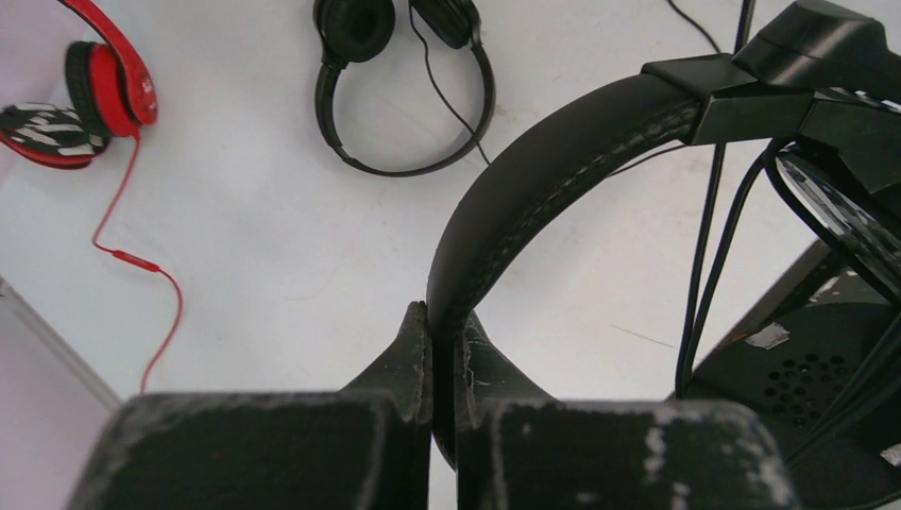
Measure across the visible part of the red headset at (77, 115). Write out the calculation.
Physical size ~ 15.2 cm
Edges: (51, 166), (122, 33)
Size in pixels = sqrt((122 - 51)**2 + (166 - 33)**2) = 151 px
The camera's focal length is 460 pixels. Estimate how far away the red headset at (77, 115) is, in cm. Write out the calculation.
Depth = focal length * physical size / size in pixels = 460 * 15.2 / 151 = 46.3 cm
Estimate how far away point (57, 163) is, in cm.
45.3
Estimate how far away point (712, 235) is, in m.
0.37
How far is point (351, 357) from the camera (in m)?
0.45
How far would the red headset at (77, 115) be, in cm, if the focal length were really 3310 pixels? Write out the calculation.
Depth = focal length * physical size / size in pixels = 3310 * 15.2 / 151 = 333.2 cm
